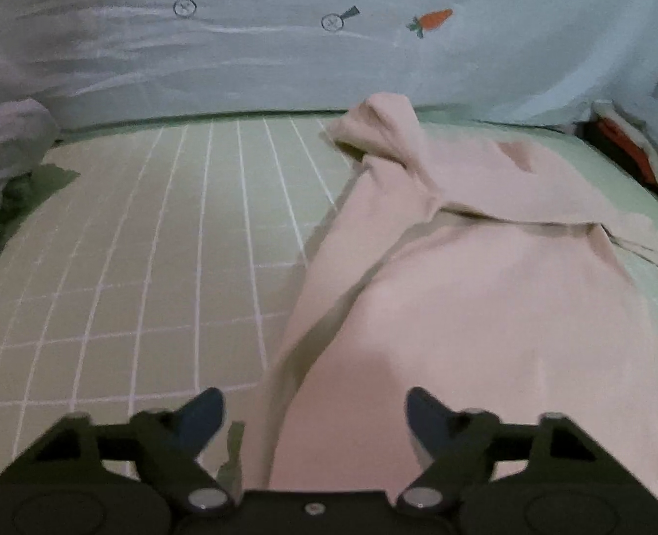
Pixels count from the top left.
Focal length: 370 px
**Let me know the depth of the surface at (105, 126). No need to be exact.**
17 in, roughly.

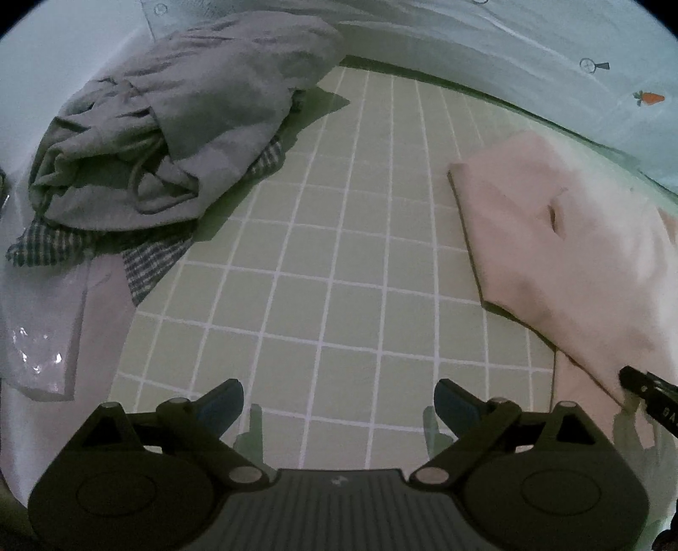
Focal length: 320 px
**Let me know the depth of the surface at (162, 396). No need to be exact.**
7 in, roughly.

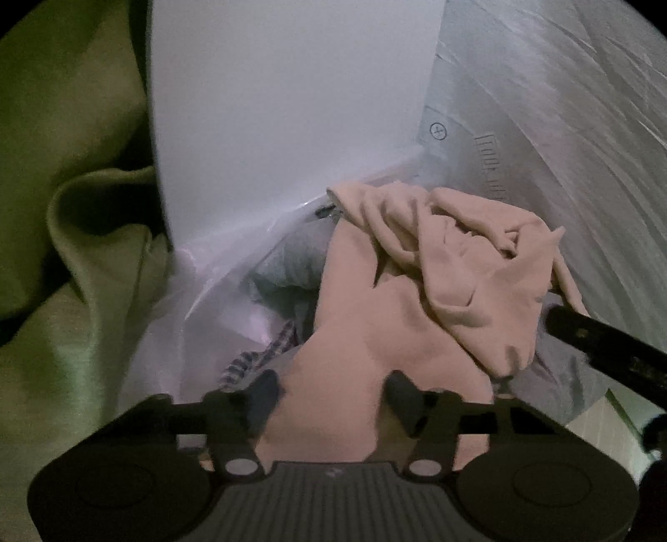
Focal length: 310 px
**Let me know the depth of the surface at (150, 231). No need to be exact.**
9 in, roughly.

